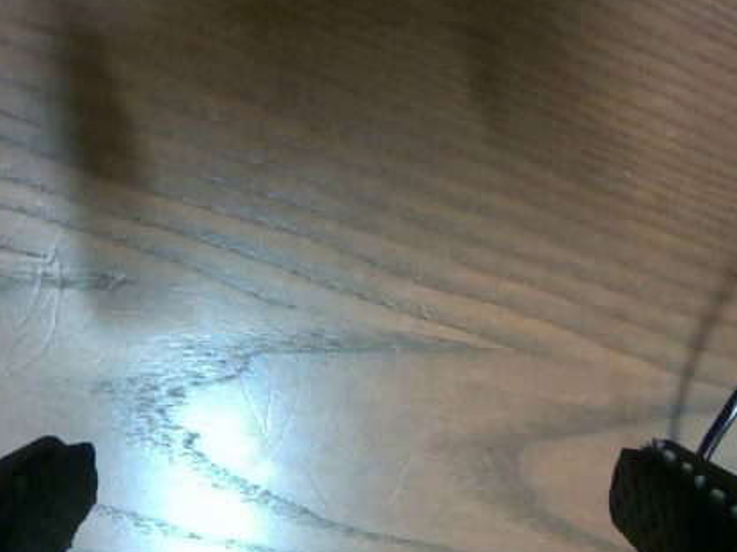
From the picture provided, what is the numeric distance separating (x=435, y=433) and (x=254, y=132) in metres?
0.108

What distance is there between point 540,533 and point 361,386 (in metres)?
0.095

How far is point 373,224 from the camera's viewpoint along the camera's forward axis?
0.520 ft

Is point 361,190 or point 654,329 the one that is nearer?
point 361,190

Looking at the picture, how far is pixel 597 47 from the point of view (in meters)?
0.158

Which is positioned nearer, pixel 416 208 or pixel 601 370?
pixel 416 208

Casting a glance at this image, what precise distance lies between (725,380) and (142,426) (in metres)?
0.197

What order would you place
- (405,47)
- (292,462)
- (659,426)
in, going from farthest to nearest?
(659,426), (292,462), (405,47)

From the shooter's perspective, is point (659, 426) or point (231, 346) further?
point (659, 426)

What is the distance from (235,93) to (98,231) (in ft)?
0.158

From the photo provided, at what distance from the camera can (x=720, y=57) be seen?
168mm

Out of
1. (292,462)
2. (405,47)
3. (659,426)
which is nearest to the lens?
(405,47)

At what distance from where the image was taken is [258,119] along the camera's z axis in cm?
14.3

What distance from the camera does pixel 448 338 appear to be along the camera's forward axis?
17.5 cm

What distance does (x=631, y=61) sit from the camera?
0.162m

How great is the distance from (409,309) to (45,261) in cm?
9.7

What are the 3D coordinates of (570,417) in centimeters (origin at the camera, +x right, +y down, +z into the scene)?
(6.8, 4.8, 19.6)

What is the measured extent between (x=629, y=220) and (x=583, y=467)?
89mm

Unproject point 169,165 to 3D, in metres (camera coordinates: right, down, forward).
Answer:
(-0.049, -0.027, 0.141)

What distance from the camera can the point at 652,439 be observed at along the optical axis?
20.8 cm

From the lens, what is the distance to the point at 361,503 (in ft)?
0.610

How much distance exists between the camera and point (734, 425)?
216 mm

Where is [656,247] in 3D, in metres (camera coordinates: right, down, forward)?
(0.091, -0.009, 0.183)
